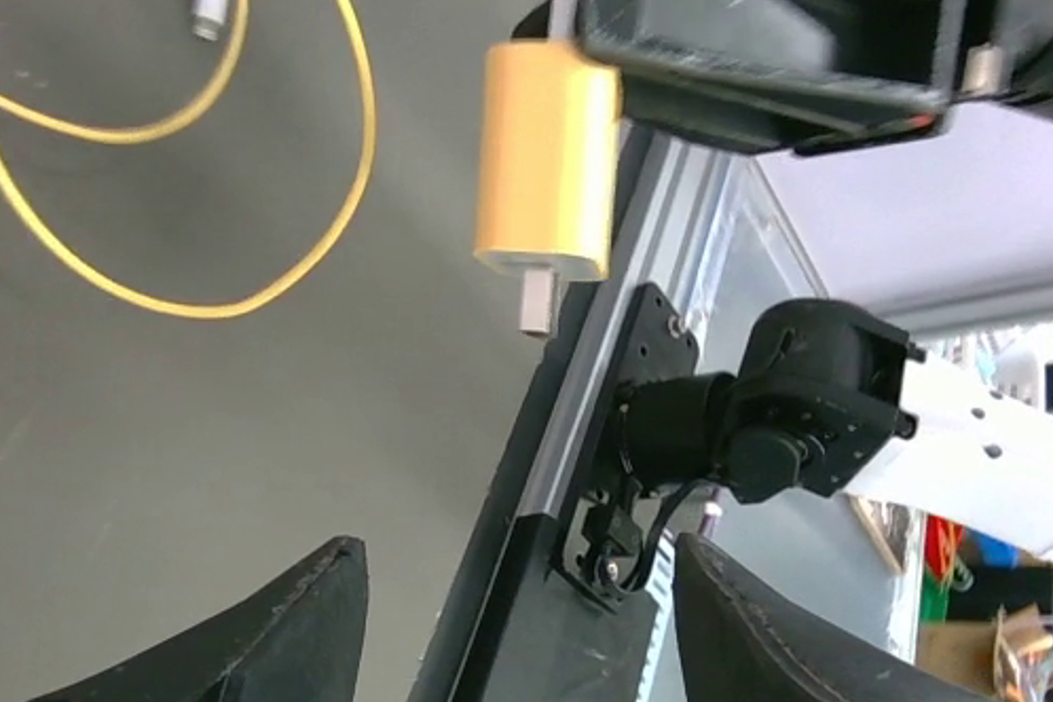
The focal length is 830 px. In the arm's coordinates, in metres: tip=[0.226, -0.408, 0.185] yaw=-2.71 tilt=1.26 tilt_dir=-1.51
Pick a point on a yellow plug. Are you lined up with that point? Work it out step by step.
Yellow plug: at (548, 151)
Where the gripper would land, going straight down: (123, 588)
Gap right in the image ≈ 0.003 m
Gap up in the image ≈ 0.081 m
Image right, in the arm's axes = (cos(yaw), sin(yaw)) = (cos(-2.71), sin(-2.71)) = (-0.908, -0.418)
Image up, in the arm's axes = (-sin(yaw), cos(yaw)) = (0.418, -0.908)
Move = gap right · image right + gap up · image up = 0.003 · (-0.908, -0.418) + 0.081 · (0.418, -0.908) = (0.031, -0.075) m
Goal = tip + move = (0.226, -0.408) + (0.031, -0.075) = (0.257, -0.483) m
Distance to move = √(0.031² + (-0.075)²) = 0.081 m
Lined up (within 0.02 m)? 0.081 ≥ 0.02, so no
